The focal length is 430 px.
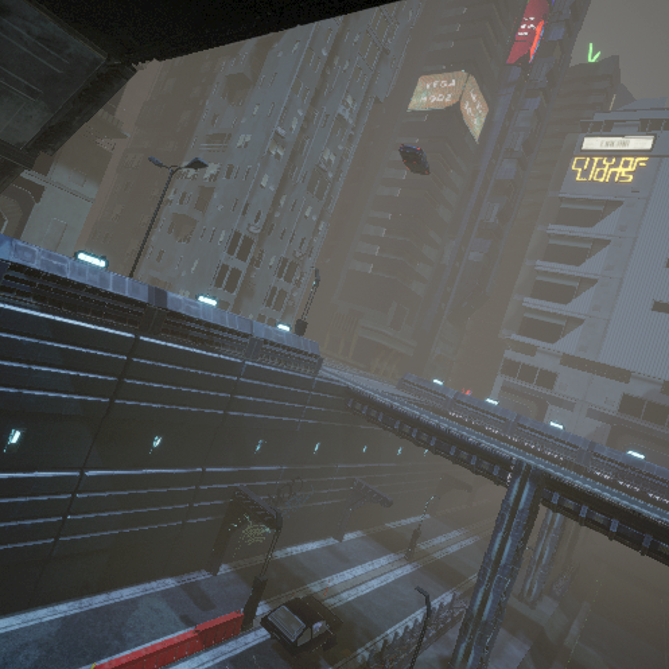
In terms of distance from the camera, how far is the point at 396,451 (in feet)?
129

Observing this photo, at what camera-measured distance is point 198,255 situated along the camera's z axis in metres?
38.6

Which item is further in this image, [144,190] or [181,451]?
[144,190]

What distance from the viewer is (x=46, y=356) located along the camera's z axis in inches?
646

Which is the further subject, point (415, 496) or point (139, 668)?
point (415, 496)

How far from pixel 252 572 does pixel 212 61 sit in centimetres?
4846

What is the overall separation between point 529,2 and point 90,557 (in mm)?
89194

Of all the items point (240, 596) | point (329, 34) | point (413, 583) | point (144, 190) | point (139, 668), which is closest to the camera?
point (139, 668)

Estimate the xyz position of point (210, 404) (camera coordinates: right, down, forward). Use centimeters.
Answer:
(-623, 352, 2240)

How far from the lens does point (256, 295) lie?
4199 centimetres

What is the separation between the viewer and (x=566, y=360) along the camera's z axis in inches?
2416

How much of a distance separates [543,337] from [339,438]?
4307 cm

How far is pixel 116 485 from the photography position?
65.0 ft

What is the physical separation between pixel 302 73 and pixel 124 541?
123 ft

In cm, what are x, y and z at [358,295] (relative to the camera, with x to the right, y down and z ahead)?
(362, -569, 6178)

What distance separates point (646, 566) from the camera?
5885 centimetres

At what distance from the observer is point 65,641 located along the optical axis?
58.4 feet

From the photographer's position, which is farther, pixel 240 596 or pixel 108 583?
pixel 240 596

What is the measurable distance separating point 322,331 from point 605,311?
39679 millimetres

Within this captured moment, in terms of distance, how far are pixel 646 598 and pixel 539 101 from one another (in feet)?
226

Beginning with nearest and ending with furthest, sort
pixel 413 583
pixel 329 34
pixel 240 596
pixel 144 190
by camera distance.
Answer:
pixel 240 596 → pixel 413 583 → pixel 329 34 → pixel 144 190

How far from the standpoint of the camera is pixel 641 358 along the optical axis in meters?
53.5

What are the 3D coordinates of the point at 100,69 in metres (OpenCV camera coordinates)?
(-7.48, -8.53, 14.02)
